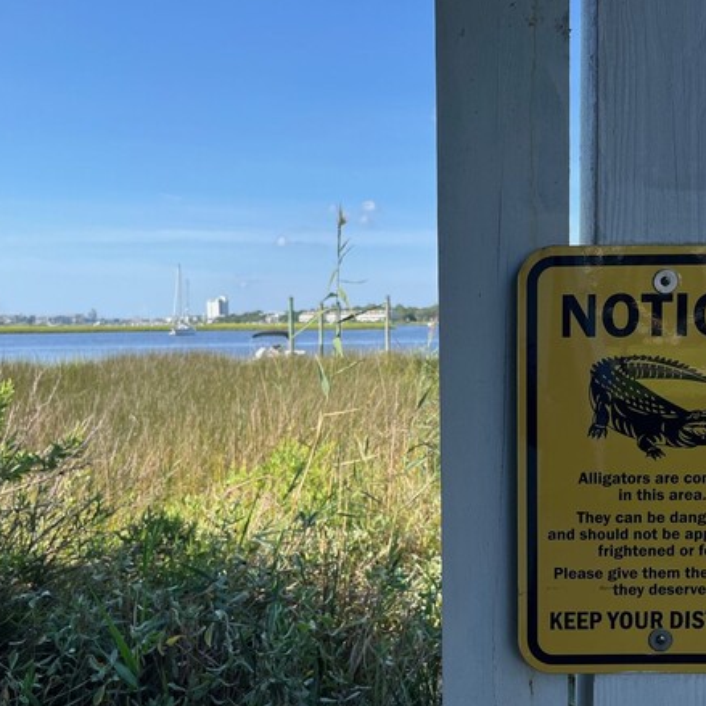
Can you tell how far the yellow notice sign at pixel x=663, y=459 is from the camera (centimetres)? 57.7 cm
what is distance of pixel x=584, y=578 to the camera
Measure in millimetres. 589 mm
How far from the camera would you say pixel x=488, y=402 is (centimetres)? 58.8 cm
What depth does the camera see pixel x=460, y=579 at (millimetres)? 598 mm
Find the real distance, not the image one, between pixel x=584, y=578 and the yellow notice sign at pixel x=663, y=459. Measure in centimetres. 8.8 cm
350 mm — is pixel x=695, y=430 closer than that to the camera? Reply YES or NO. NO
